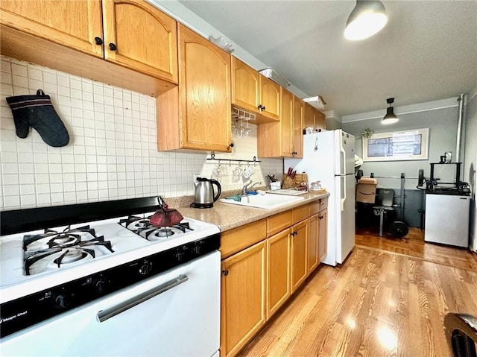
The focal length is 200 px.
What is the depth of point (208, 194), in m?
1.468
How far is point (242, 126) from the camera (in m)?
2.041
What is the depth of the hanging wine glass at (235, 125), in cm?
195.2
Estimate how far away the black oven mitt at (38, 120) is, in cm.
93.0
